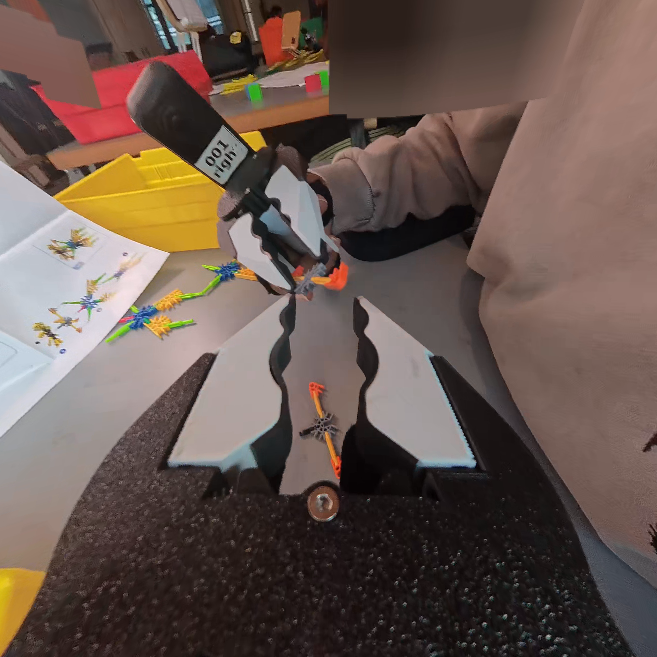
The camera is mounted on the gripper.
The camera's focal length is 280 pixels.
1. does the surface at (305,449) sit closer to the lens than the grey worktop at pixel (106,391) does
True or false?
true
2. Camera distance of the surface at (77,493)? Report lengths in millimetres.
218 millimetres
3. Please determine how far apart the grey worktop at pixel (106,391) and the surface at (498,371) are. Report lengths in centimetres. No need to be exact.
37 centimetres
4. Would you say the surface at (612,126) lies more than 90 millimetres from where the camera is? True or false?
true
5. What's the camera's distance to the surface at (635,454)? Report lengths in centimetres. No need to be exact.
13 centimetres
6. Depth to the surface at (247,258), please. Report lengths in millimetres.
191 millimetres
